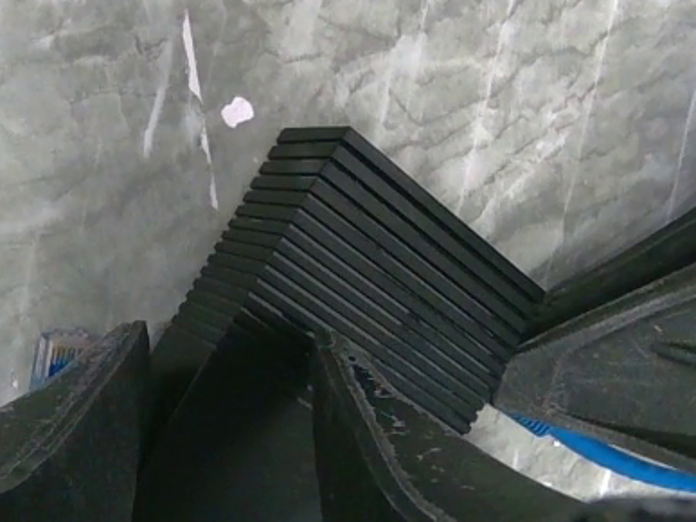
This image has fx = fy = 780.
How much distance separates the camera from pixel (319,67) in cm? 17.6 cm
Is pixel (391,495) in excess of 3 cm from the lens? Yes
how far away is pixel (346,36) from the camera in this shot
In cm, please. 17.8 cm
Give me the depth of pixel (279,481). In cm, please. 15.2 cm
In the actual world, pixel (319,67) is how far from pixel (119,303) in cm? 6.9 cm
